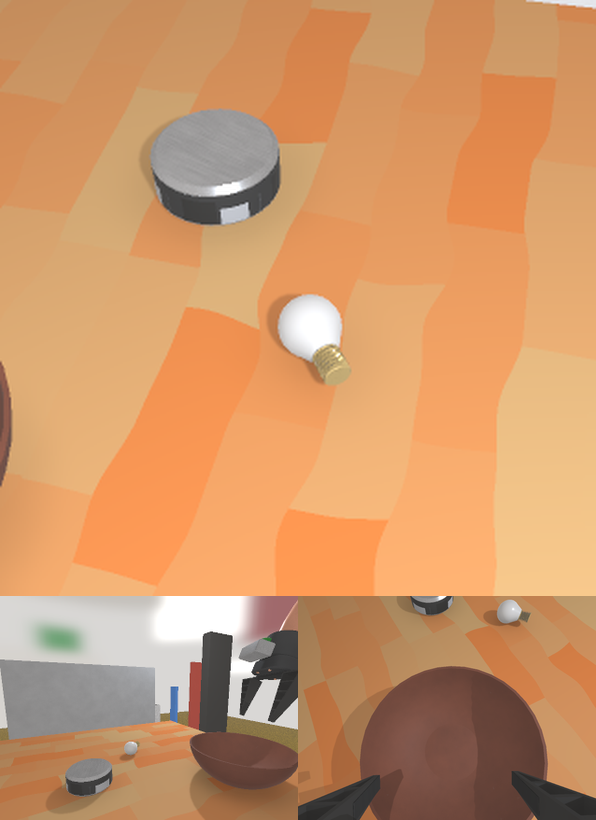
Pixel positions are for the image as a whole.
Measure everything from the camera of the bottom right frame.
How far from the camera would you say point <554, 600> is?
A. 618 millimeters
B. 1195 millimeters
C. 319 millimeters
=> C
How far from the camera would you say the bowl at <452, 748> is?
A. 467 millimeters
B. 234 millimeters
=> B
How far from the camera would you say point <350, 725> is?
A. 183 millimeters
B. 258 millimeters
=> B
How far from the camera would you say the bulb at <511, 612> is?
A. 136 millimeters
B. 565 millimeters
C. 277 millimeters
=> C
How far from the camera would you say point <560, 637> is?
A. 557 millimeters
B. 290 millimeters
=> B
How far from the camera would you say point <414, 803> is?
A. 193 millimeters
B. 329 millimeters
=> A
